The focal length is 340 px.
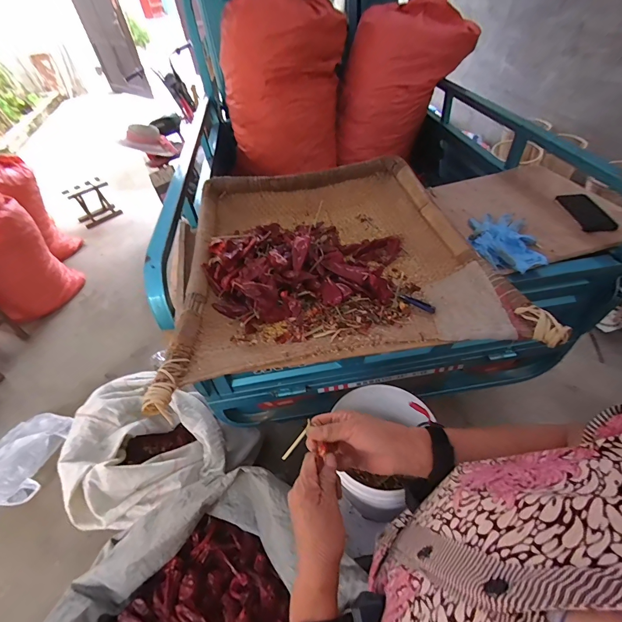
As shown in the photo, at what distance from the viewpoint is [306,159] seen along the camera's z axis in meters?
1.57

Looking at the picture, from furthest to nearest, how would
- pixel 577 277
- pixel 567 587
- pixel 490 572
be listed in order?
pixel 577 277 > pixel 490 572 > pixel 567 587

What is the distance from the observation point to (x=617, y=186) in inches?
32.66

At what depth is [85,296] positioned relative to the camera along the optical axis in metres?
2.29

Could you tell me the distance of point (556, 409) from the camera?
1499 mm

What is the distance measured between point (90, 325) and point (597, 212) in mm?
2441

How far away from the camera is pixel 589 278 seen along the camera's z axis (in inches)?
33.31

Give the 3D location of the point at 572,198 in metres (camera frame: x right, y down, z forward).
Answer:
(0.794, -0.342, 1.019)

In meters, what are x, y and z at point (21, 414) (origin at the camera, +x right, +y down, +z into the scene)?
(-1.458, 0.519, 1.691)

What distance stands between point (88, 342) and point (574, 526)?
7.499ft

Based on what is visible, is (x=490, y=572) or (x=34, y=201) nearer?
(x=490, y=572)

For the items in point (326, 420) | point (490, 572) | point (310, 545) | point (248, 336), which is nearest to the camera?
point (490, 572)

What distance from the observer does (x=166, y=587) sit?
735 mm

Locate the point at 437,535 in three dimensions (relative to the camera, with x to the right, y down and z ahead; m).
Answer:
(0.112, 0.199, 0.298)

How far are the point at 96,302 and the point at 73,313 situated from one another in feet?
0.58

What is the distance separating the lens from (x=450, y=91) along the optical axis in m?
1.46

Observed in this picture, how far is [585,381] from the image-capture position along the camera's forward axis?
1570 millimetres

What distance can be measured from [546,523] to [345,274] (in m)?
0.56

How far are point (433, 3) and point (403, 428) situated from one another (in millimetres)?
1768

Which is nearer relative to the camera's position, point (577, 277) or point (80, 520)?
point (577, 277)

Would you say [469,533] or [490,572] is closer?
[490,572]

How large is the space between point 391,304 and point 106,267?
2353mm

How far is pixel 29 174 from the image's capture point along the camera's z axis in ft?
7.13
